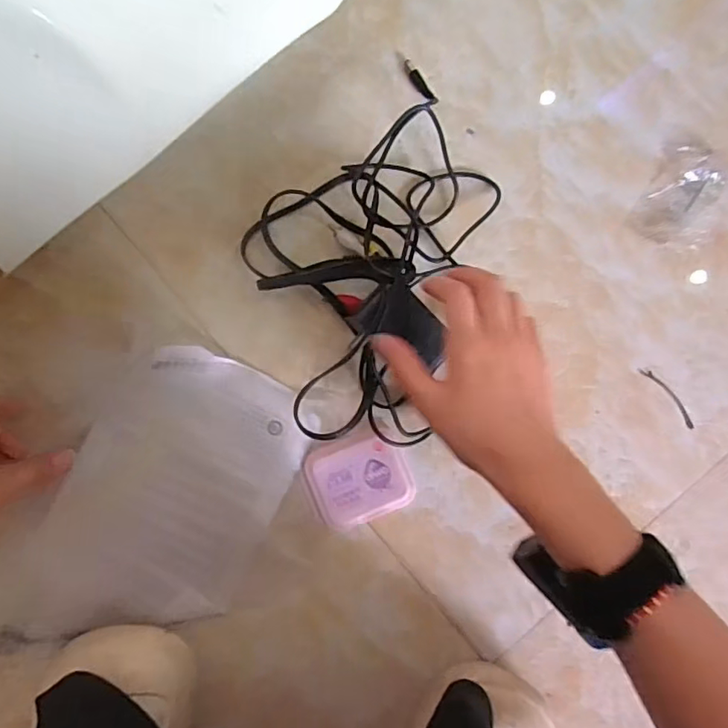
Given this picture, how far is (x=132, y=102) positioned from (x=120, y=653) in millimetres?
341

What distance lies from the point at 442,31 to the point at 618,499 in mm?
393

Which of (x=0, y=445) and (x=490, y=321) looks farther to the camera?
(x=0, y=445)

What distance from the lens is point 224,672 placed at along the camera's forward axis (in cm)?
41.6

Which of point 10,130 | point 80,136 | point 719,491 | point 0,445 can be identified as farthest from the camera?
point 719,491

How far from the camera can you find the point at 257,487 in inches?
16.32

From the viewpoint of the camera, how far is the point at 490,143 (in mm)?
434

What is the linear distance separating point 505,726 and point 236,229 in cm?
39.6

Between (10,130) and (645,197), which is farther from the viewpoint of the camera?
(645,197)

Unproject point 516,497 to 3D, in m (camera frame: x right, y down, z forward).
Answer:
(0.081, 0.071, 0.294)

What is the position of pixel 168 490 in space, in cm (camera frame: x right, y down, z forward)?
(-14.5, 9.4, 40.9)

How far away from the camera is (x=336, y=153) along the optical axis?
426 millimetres

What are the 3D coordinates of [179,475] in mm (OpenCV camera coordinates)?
(-137, 83, 409)

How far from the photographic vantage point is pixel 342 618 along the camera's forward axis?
42.0cm

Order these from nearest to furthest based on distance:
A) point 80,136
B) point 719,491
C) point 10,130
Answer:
point 10,130 < point 80,136 < point 719,491

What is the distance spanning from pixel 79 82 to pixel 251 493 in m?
0.281

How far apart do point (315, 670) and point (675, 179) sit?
18.56 inches

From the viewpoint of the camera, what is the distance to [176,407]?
1.329ft

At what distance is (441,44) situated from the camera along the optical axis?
1.415ft

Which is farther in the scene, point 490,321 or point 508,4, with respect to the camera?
point 508,4

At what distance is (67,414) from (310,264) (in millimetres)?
209

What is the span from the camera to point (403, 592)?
1.382 ft

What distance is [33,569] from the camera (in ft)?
1.307
